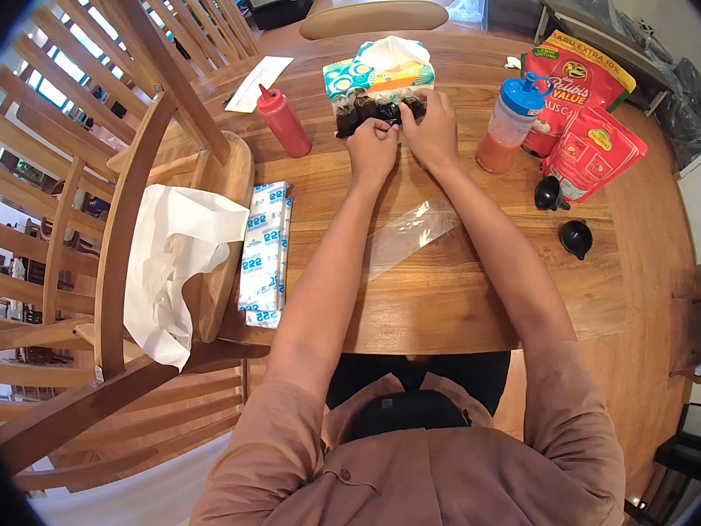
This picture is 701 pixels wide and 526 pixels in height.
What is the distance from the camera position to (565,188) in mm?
328

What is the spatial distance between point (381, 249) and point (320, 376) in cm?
21.4

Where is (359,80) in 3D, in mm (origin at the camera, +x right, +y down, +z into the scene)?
(12, -313, 388)

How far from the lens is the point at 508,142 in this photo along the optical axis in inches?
12.84

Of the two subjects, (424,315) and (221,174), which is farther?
(221,174)

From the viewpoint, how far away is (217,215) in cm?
31.3

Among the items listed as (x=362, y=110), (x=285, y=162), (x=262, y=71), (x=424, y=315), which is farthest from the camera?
(x=262, y=71)

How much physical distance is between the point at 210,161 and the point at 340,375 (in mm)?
537

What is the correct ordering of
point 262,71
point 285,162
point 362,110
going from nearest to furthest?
point 362,110
point 285,162
point 262,71

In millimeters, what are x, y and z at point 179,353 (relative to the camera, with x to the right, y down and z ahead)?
(-212, 111, 272)

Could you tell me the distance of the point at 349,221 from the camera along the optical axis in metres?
0.34

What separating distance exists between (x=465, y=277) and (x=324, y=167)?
298mm

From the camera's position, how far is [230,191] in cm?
42.0

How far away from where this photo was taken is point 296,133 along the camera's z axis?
1.346 feet

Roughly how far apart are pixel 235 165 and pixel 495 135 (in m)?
0.43

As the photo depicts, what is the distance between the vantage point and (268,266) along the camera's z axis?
0.40 metres

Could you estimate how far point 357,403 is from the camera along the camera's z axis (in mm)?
503

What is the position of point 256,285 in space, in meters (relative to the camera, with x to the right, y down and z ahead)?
(-0.143, 0.034, 0.391)

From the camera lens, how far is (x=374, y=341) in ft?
1.24

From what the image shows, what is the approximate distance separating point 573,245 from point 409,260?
0.29 meters

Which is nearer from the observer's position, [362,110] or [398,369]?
[362,110]

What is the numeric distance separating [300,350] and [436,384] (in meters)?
0.34

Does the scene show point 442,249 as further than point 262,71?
No
